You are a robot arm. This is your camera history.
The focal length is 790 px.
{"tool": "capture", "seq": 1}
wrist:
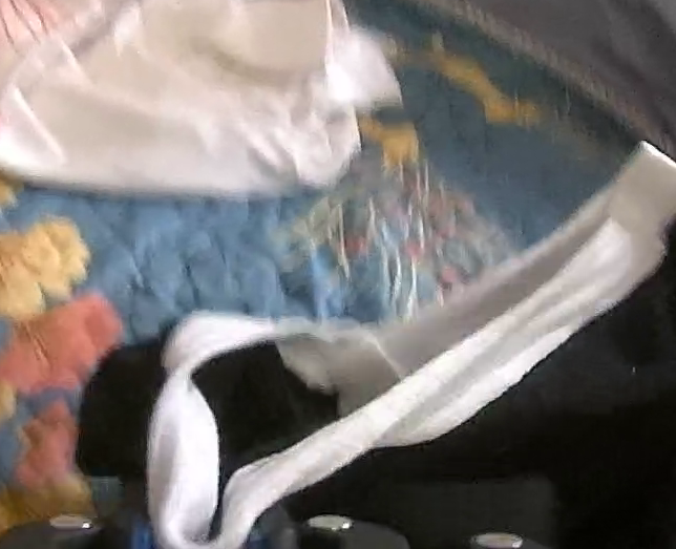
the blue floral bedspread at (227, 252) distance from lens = 0.299 metres
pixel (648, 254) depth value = 0.248 metres
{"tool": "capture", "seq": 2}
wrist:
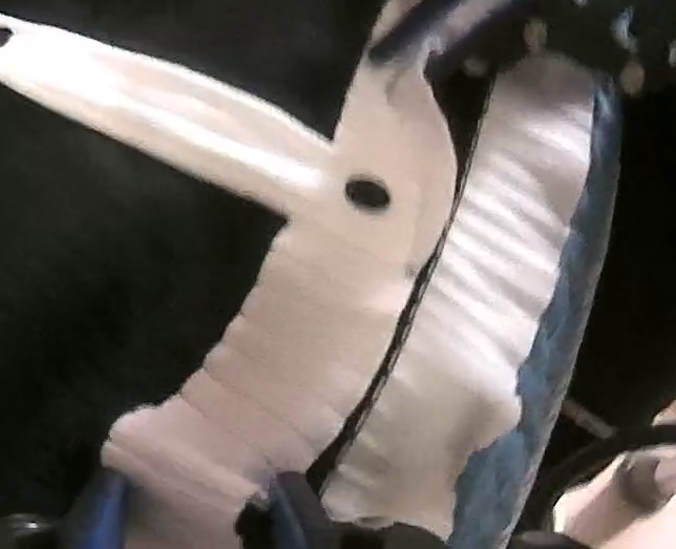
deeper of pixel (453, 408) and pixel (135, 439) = pixel (453, 408)
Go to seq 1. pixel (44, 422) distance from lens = 0.223 metres
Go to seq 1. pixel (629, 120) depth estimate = 0.535 metres
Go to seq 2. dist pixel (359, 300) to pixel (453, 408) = 0.036 metres
